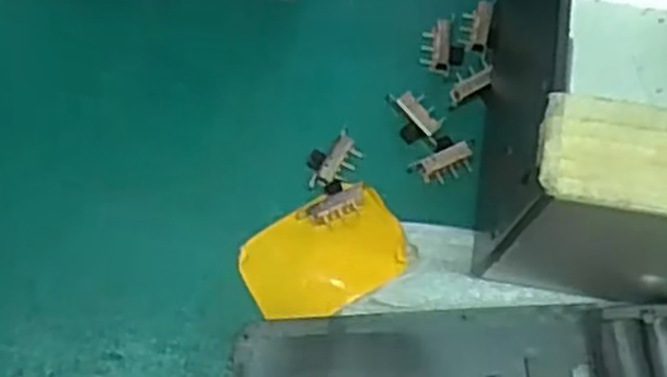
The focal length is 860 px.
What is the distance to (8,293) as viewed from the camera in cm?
26.2

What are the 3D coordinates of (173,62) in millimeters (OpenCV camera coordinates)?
(-53, -42, 285)

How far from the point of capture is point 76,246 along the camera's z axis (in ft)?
0.873

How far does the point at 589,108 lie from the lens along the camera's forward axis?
0.197 meters

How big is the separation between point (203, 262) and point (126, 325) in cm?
3.0

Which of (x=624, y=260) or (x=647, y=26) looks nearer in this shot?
(x=647, y=26)

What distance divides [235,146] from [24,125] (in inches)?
2.79

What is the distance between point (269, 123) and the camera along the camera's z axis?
0.278 meters

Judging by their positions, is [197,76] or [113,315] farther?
[197,76]

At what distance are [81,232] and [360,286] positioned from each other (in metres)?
0.089

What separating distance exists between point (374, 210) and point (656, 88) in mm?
95

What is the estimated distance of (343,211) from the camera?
0.880 ft

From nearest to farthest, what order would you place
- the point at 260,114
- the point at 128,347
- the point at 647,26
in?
the point at 647,26
the point at 128,347
the point at 260,114

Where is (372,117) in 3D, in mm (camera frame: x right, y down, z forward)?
(12, -23, 279)

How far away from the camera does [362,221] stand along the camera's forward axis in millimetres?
268

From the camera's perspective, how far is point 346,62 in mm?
286

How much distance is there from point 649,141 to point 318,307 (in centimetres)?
10.8

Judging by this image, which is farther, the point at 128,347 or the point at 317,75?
the point at 317,75

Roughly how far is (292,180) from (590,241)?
0.300 feet

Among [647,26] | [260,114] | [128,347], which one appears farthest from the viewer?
[260,114]

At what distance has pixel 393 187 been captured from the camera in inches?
10.68

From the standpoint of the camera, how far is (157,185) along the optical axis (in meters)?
0.271

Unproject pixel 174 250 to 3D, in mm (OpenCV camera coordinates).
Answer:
(-49, 19, 263)
